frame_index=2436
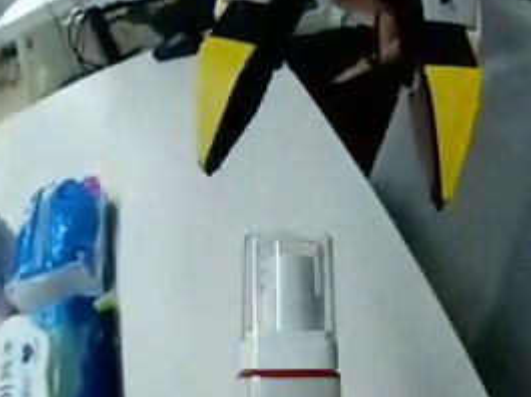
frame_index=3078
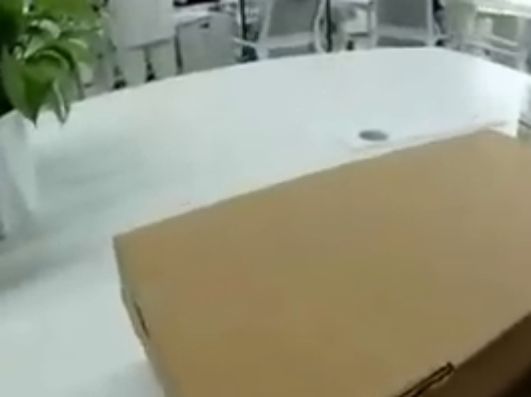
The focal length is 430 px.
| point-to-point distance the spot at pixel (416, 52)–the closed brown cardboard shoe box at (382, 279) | 110.7 cm. |
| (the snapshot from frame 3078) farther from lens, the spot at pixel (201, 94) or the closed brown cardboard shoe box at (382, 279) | The spot at pixel (201, 94). |
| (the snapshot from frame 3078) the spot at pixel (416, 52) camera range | 109.7 cm. |
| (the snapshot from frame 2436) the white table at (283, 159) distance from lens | 45.7 cm. |
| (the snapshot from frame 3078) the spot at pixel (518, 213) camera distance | 18.9 cm. |
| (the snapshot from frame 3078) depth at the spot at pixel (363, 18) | 386.3 cm. |
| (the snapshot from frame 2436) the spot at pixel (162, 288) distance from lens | 36.8 cm. |
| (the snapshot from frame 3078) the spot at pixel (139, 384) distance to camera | 23.6 cm. |
